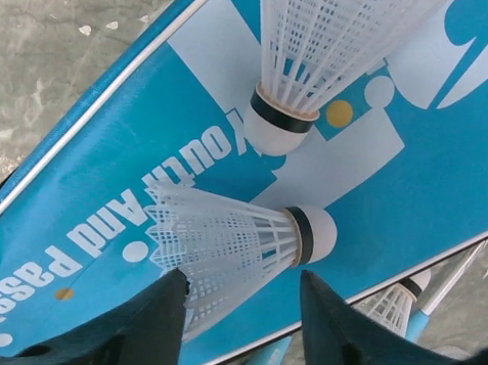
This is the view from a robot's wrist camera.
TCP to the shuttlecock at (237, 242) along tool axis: 1.5 cm
